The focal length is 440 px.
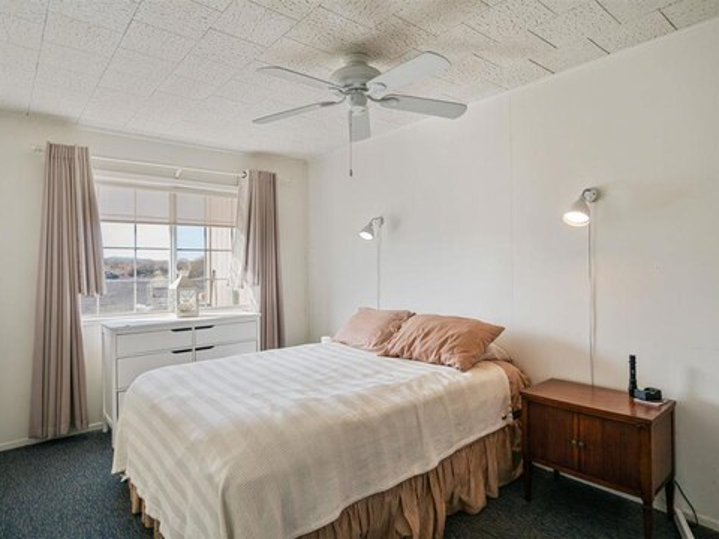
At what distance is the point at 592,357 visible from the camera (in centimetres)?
260

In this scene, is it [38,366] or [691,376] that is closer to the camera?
[691,376]

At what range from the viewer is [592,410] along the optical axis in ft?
7.17

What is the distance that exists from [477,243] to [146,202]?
2878 mm

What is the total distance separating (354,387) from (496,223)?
61.7 inches

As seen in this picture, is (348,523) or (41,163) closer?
(348,523)

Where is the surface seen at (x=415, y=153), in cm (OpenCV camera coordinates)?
(46, -95, 361)

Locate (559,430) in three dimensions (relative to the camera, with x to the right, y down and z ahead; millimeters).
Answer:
(1040, 839, 2315)

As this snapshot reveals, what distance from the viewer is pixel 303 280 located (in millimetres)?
4771

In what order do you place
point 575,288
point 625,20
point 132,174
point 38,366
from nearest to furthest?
point 625,20 → point 575,288 → point 38,366 → point 132,174

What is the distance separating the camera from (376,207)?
3.99 meters

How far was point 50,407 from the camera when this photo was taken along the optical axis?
10.6 ft

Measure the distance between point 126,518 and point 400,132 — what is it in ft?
10.7

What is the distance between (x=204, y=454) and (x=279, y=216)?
3.22m

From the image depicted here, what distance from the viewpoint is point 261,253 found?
171 inches

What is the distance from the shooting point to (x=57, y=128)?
11.1 ft

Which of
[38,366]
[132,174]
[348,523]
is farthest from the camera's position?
[132,174]

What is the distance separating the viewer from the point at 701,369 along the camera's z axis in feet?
7.33

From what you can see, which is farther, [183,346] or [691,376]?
[183,346]

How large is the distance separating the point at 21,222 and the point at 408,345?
9.80 feet

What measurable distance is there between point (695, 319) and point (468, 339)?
45.3 inches

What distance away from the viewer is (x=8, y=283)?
319cm

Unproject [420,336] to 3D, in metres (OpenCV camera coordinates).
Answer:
(0.41, 0.45, 2.97)
